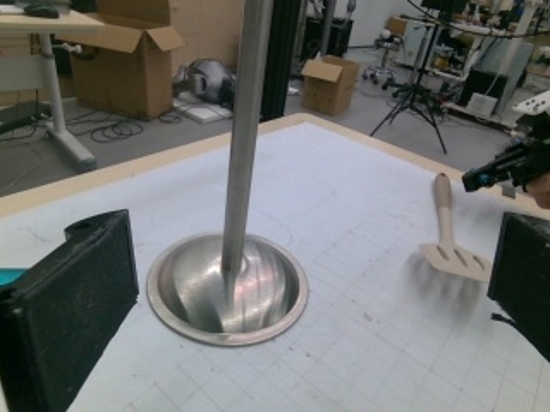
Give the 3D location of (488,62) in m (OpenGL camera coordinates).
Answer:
(1.922, 1.289, -3.324)

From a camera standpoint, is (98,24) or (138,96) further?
(138,96)

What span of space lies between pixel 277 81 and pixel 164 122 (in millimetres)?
829

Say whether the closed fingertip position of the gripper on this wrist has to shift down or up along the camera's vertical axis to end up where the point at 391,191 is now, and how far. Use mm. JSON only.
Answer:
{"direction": "up", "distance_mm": 29}

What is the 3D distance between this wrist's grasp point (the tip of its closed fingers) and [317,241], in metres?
0.318

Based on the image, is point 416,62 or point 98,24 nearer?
point 98,24

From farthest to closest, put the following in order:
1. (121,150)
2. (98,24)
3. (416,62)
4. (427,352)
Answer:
1. (416,62)
2. (121,150)
3. (98,24)
4. (427,352)

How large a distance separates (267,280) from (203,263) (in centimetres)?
6.4

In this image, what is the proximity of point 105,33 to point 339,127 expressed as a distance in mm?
1718

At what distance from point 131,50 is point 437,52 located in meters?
2.973

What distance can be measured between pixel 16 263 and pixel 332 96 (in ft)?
8.716

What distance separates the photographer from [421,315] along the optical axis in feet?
1.153

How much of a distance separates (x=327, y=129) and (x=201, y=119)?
1675mm

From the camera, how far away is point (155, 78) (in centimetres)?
218.1

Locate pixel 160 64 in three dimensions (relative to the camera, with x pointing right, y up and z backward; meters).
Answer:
(-0.673, 0.835, -2.190)

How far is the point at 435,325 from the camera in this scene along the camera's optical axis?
13.50 inches

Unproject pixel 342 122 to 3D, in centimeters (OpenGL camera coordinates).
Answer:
(49.2, 60.5, -270.6)

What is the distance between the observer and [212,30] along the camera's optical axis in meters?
2.824

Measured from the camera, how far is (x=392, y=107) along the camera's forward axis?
3174mm

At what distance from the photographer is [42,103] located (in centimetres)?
207.3

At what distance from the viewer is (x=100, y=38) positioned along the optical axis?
1.957 metres

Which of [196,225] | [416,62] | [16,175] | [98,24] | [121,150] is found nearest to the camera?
[196,225]

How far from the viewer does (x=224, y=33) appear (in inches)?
115.68

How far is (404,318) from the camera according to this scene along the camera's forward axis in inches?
13.55

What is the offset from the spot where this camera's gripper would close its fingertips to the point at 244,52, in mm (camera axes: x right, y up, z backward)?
(-29, 108, -129)

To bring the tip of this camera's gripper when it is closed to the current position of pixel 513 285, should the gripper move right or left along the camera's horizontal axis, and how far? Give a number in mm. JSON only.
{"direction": "right", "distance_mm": 45}

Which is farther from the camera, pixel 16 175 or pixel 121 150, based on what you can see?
pixel 121 150
